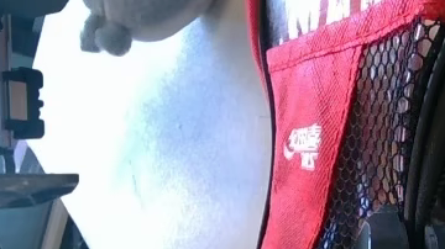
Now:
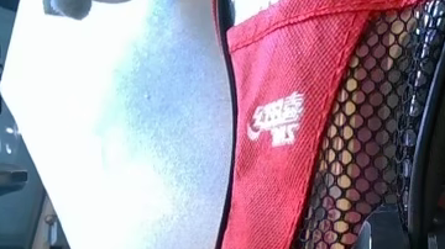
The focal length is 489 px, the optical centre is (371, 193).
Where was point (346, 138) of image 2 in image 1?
moved
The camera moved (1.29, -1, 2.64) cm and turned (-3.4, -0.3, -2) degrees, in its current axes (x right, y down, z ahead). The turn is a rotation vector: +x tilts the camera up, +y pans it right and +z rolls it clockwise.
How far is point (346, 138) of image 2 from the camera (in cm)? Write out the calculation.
Same point in image 1: it moved, so can't triangulate
Depth by eye ≈ 12.9 cm
